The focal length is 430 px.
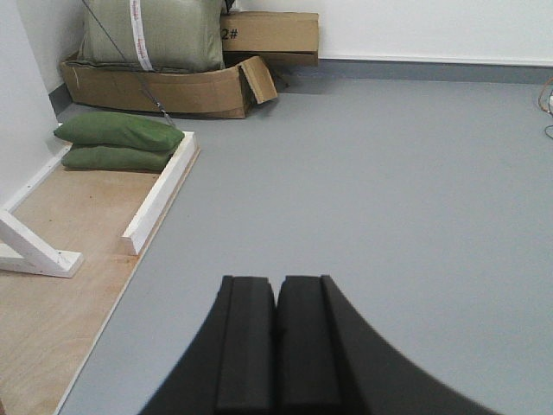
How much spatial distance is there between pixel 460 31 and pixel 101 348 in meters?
2.207

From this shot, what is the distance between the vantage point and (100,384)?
3.407 feet

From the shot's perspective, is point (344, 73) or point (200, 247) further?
point (344, 73)

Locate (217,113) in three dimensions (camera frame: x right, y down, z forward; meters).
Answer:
(-0.288, -0.396, 2.110)

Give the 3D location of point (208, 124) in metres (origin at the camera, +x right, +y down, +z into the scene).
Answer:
(-0.325, -0.336, 2.080)

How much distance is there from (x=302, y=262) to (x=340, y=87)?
134.7cm

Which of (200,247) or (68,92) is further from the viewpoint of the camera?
(68,92)

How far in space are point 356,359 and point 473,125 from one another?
215.2 centimetres

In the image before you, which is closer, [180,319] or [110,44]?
[180,319]

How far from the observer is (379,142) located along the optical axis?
6.275 feet

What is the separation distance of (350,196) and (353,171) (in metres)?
0.167

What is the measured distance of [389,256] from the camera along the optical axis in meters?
1.359

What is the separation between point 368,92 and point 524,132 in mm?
773

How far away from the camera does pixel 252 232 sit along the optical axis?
4.795ft

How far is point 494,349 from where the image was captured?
3.591 feet

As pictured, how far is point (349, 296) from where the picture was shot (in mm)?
1150

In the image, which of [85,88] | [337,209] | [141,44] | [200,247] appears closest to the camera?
[200,247]

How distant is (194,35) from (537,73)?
1814 millimetres

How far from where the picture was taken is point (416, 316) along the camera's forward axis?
118.0 centimetres

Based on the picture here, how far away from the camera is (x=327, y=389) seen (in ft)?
0.320

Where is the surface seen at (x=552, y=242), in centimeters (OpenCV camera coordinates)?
(89.5, 15.7, 139.7)

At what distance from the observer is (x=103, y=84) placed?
208.3 centimetres

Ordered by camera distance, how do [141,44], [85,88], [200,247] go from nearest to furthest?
[200,247] < [141,44] < [85,88]
